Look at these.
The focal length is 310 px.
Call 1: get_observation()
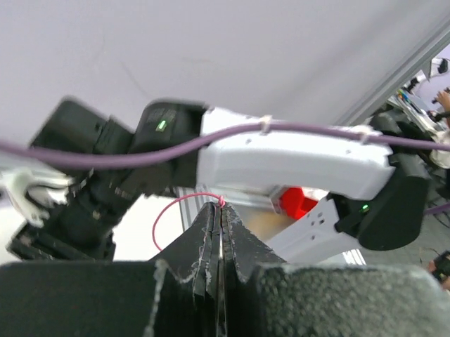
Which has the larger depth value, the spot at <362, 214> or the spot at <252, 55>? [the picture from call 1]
spot at <252, 55>
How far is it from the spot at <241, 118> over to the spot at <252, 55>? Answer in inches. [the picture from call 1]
11.6
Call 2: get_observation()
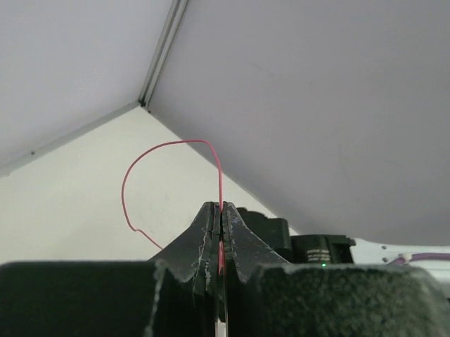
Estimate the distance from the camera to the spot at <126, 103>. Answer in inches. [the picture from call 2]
34.8
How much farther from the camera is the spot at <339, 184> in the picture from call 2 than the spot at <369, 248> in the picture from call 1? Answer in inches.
19.8
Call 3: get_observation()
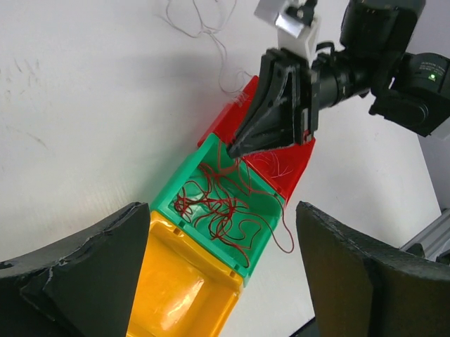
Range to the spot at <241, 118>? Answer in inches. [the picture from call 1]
10.8
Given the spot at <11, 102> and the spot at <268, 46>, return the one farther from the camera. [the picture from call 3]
spot at <268, 46>
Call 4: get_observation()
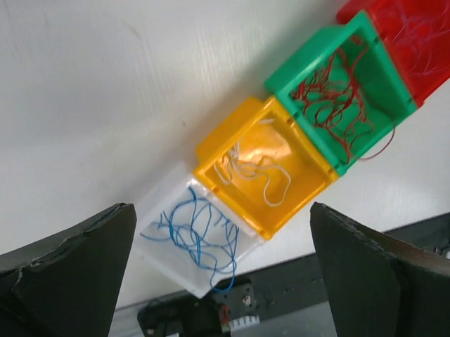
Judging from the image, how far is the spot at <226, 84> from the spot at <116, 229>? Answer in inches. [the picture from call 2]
17.7
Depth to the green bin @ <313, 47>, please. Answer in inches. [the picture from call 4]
13.4
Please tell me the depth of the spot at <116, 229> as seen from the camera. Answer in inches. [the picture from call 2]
24.6
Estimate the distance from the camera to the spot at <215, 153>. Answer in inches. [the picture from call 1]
10.2
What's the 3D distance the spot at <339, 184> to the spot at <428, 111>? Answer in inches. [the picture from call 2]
10.4
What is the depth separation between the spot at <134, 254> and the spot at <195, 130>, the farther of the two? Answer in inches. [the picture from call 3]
13.2
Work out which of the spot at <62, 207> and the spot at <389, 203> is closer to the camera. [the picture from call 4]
spot at <62, 207>
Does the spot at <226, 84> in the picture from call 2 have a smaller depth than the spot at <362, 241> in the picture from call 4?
no
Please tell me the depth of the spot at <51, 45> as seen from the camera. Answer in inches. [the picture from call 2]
20.2
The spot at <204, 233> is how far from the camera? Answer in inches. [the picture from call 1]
3.9
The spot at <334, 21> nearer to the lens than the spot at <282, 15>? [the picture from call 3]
no
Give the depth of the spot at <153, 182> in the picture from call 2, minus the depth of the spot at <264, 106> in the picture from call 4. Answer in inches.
16.5
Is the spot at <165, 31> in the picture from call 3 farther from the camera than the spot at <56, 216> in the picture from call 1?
yes
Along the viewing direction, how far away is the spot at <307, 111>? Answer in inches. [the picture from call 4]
16.2
